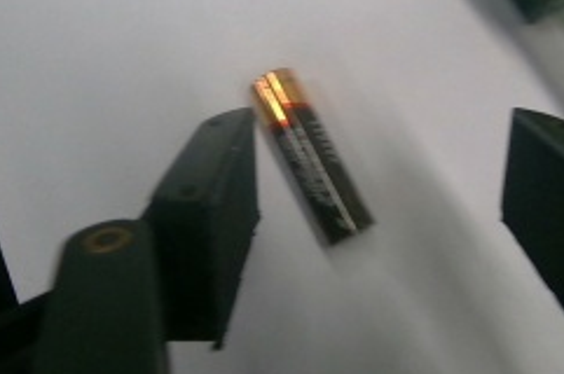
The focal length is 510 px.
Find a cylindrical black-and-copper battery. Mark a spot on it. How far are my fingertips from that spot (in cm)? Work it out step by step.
Where the fingertips would meet: at (373, 155), depth: about 11.2 cm
Cylindrical black-and-copper battery: at (314, 164), depth: about 13.1 cm
Forward = object depth - fingertip depth = 13.1 - 11.2 = 1.9 cm
Right of the fingertips: about -1.4 cm
Down from the fingertips: about 0.4 cm
Total distance = sqrt(forward^2 + right^2 + down^2) = sqrt(1.9^2 + (-1.4)^2 + 0.4^2) = 2.4 cm
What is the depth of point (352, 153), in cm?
14.5
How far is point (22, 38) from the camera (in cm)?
16.2
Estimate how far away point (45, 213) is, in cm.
14.8
